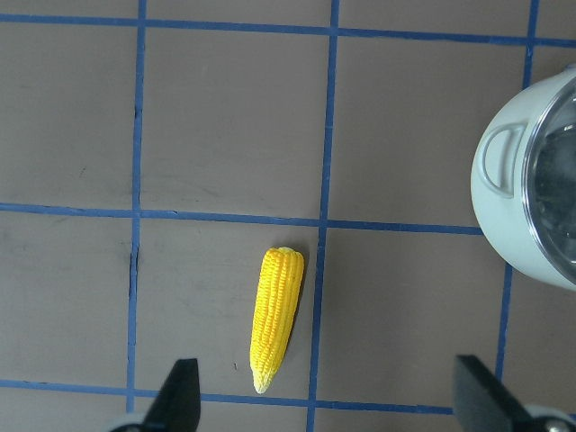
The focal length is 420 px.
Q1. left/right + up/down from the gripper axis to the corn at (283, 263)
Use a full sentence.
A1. In the gripper frame, pointing the fingers straight at the corn at (283, 263) calls for a shift of 2.1 cm left and 3.1 cm down.

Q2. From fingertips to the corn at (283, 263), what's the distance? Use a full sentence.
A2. From the end effector fingertips to the corn it is 33.0 cm.

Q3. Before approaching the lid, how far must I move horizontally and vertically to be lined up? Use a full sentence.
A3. To face the lid head-on, the hand should translate 29.2 cm right and 6.6 cm up.

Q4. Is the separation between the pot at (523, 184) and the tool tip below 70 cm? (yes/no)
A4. yes

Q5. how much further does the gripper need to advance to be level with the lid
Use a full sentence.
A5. The approach-axis offset between the TCP and the lid is 33.5 cm.

